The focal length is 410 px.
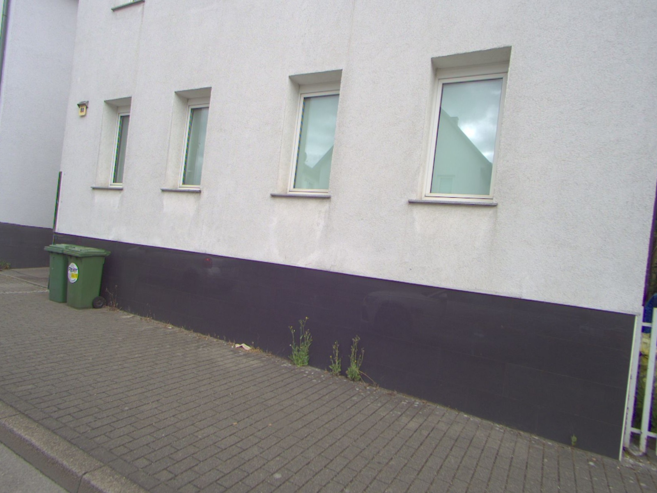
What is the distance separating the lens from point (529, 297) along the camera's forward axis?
3787 mm

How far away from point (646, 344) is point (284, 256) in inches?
148

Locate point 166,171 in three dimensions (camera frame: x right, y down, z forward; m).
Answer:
(-2.51, -1.13, 6.24)

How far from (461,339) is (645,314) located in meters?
1.47

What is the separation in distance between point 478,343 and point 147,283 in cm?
484

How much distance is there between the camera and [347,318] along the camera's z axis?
457 centimetres

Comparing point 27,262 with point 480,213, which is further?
point 27,262

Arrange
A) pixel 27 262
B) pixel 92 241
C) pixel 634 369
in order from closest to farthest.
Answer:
pixel 634 369
pixel 92 241
pixel 27 262

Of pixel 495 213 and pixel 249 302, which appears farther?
pixel 249 302

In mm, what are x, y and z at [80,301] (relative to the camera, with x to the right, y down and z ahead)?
(-3880, 831, 6177)

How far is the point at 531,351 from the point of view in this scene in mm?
3708

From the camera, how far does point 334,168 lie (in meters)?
4.79

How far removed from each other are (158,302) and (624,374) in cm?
566

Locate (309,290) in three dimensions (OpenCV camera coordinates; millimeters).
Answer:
(-233, 504, 4829)

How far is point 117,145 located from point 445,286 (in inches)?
247

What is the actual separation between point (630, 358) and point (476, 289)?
1.29m

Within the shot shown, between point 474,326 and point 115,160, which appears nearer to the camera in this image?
point 474,326

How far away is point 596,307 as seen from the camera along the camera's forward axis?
140 inches

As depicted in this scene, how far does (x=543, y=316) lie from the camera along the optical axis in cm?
369

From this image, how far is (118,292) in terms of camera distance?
6.50 metres

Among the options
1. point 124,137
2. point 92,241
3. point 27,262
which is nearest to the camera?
point 92,241

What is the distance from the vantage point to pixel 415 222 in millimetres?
4321

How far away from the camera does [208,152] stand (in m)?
5.79
